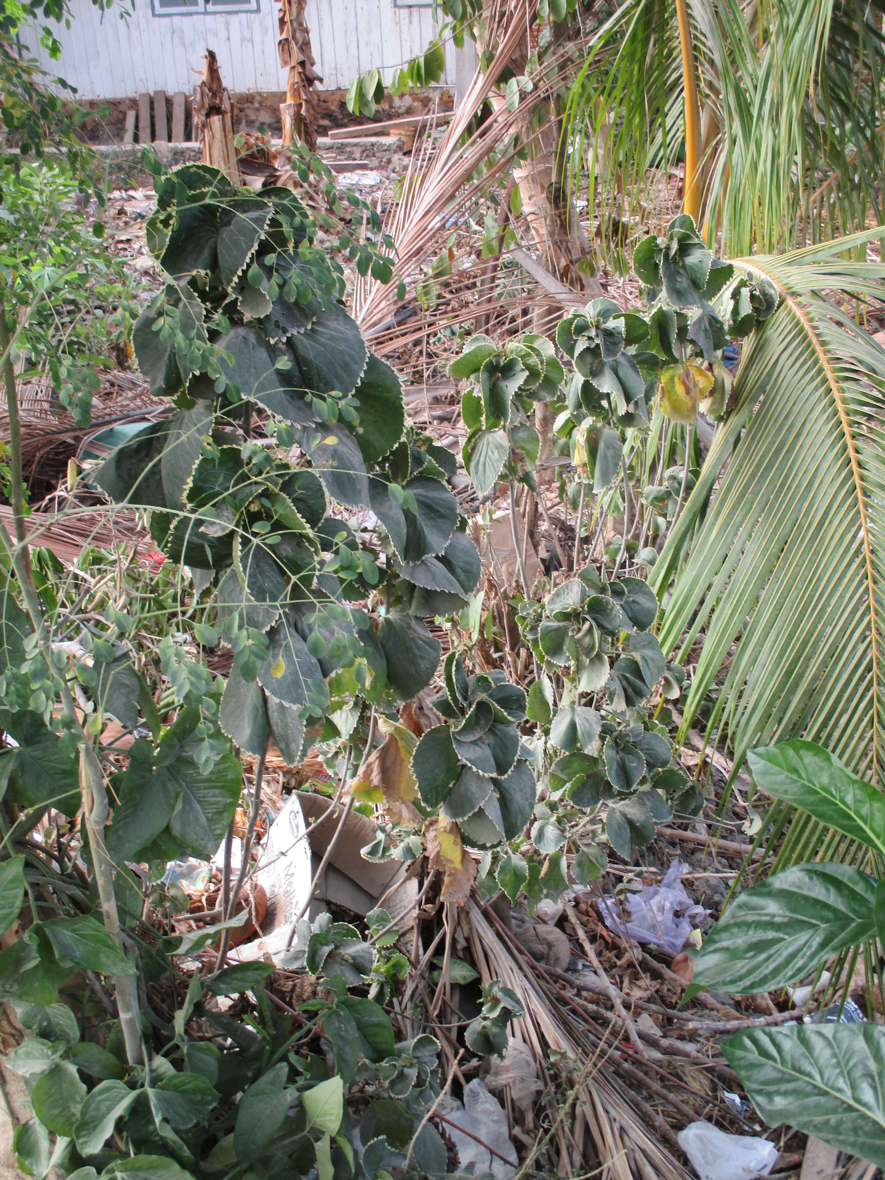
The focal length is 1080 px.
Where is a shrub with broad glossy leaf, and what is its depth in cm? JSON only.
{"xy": [601, 717], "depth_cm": 216.6}
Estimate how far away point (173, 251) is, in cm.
140.6
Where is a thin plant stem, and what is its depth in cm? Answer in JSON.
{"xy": [246, 856], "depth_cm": 166.9}
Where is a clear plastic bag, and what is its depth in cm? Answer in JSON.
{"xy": [656, 912], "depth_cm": 276.4}
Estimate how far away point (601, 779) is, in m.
2.176
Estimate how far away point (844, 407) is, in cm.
184.5
